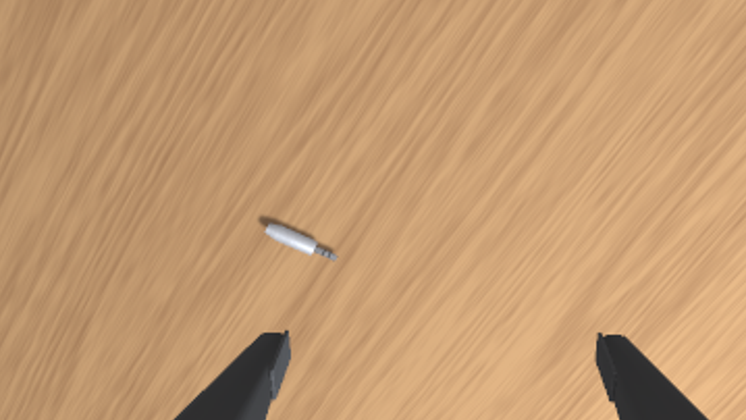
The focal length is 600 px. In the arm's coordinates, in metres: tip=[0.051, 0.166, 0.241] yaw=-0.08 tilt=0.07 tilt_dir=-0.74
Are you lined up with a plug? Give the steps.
Plug: pixel (296, 240)
Spot straight below the gripper: (425, 115)
Error right in the picture ≈ -0.072 m
Error up in the picture ≈ -0.068 m
Picture right, in the arm's axes = (cos(yaw), sin(yaw)) = (cos(-0.08), sin(-0.08)) = (0.997, -0.080)
Picture up, in the arm's axes = (-sin(yaw), cos(yaw)) = (0.080, 0.997)
Move = error right × picture right + error up × picture up = -0.072 × (0.997, -0.080) + (-0.068) × (0.080, 0.997) = (-0.077, -0.062) m
Target = tip + move = (0.051, 0.166) + (-0.077, -0.062) = (-0.026, 0.104) m
Distance to move = √((-0.077)² + (-0.062)²) = 0.099 m
Lined up (within 0.02 m)? 0.099 ≥ 0.02, so no
